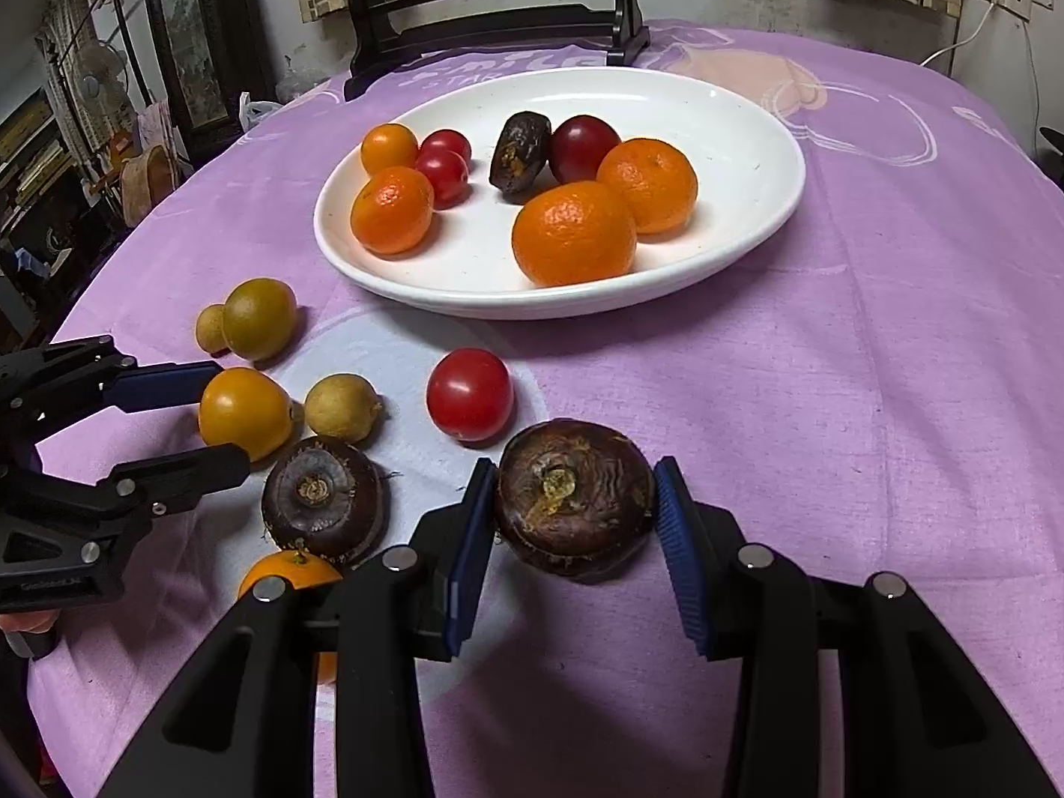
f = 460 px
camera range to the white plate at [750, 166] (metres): 0.226
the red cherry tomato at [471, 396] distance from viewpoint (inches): 5.4
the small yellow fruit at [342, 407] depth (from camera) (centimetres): 13.8
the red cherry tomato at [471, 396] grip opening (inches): 1.1
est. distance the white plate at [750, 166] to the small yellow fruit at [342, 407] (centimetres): 22.8
